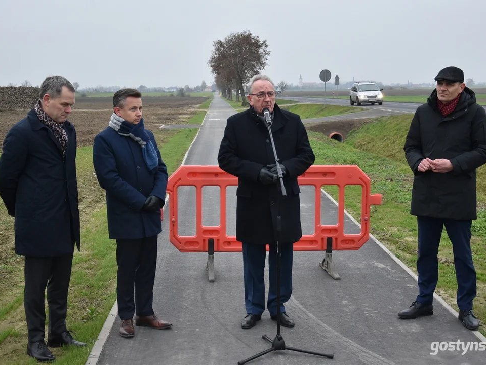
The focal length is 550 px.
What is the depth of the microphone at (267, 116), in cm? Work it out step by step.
Edge pixels: (265, 108), (269, 126)
True span across the line of sight ≈ 15.7 cm
Apparent span = sqrt((269 - 265)^2 + (126 - 108)^2) = 18 px
Distance from the camera = focal length * true span / apparent span = 550 * 15.7 / 18 = 479.7 cm
